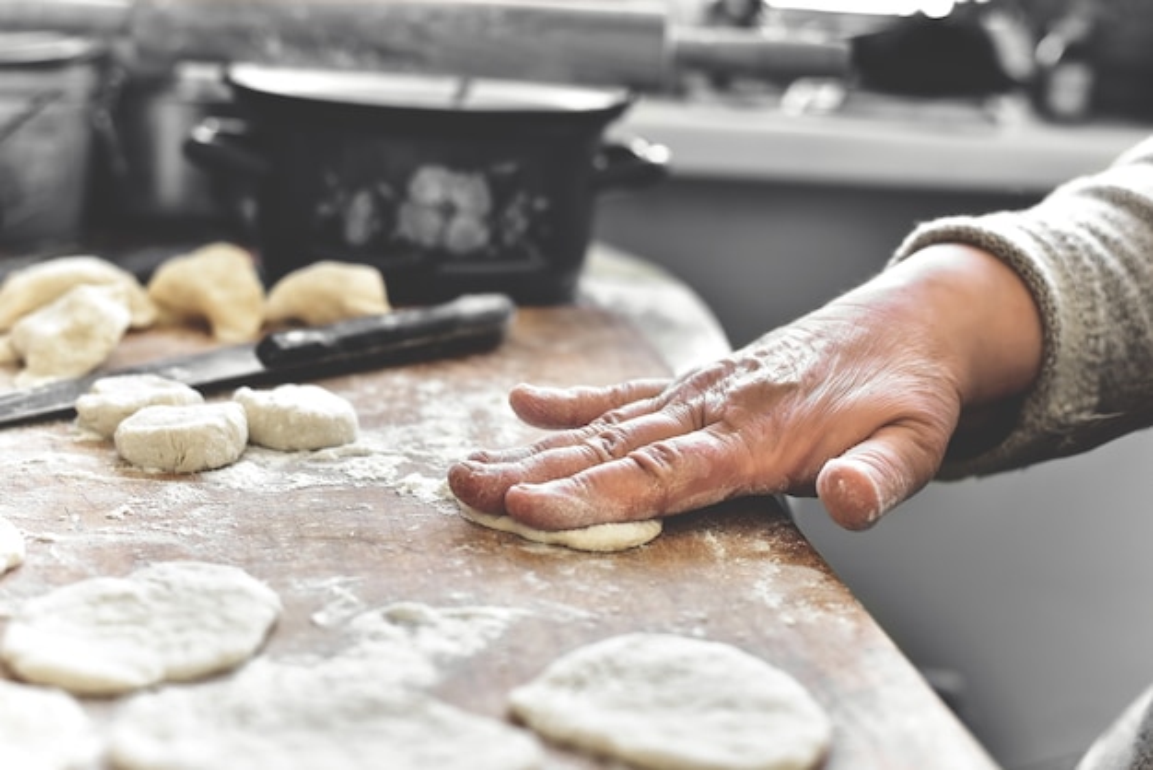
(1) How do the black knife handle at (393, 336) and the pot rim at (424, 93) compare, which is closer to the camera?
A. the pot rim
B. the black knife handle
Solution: B. the black knife handle
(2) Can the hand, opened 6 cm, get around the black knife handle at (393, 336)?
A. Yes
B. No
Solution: A. Yes
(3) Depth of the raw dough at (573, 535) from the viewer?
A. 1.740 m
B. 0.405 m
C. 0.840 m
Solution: C. 0.840 m
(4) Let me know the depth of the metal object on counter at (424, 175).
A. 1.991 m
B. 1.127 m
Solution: B. 1.127 m
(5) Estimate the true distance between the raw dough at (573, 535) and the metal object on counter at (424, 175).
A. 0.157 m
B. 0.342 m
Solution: B. 0.342 m
